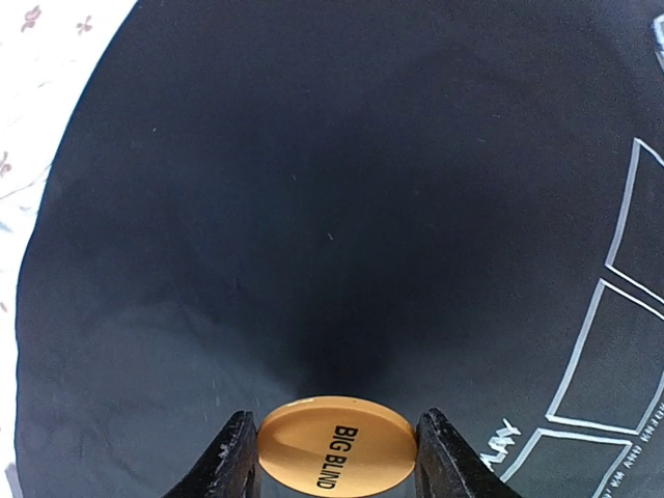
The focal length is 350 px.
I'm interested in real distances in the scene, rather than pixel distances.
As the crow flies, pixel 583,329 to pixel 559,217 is 0.055 m.
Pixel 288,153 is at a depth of 0.120 m.
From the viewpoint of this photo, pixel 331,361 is 0.126 m away.
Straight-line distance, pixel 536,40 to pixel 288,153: 0.122 m.
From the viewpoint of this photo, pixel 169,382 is 0.123 m away.
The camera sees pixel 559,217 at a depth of 0.128 m.
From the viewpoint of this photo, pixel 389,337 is 0.127 m away.
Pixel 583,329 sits 0.133 m from the camera.
